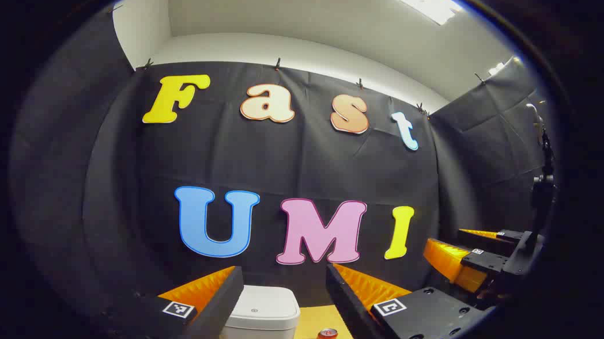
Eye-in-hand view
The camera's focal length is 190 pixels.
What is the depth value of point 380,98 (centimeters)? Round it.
91 cm.
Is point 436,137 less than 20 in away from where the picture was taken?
Nope.
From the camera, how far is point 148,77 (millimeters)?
631 mm.
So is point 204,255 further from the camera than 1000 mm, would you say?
Nope.
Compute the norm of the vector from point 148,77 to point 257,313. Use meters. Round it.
1.28 m.
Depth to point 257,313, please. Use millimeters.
285 mm.
